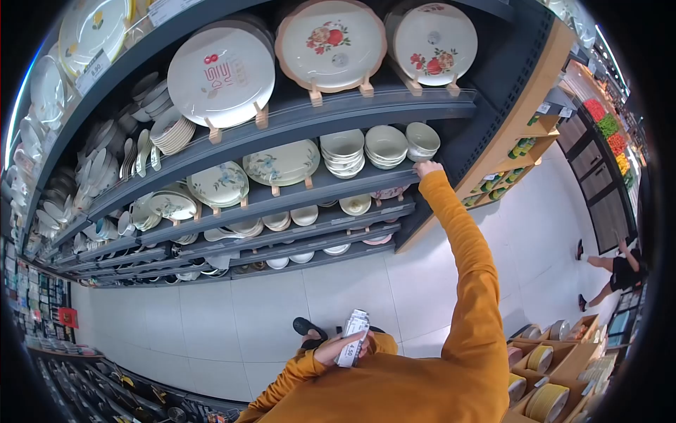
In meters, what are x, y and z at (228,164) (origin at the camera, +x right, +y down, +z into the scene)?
(-0.280, -0.146, 0.563)

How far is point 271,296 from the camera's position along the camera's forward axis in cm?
147.1

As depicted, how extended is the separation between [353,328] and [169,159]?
0.536 meters

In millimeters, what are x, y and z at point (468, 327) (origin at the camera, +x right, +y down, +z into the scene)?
(210, 164, 235)

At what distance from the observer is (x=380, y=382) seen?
24.4cm

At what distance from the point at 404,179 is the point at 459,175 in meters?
0.203

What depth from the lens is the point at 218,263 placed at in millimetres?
1158

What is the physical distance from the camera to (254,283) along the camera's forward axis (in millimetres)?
1482

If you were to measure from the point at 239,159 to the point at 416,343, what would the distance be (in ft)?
5.187

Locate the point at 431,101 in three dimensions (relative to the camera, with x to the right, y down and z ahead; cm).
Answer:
(22.2, -24.2, 37.0)

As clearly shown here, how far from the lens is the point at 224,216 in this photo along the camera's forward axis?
670mm

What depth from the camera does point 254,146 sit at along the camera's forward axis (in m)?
0.402

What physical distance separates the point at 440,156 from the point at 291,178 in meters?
0.490

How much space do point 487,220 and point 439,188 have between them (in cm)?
161.2

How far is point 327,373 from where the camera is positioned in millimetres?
372

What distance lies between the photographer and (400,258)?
4.960 ft

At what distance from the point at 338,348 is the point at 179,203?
26.55 inches

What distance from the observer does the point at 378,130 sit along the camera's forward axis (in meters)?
0.602
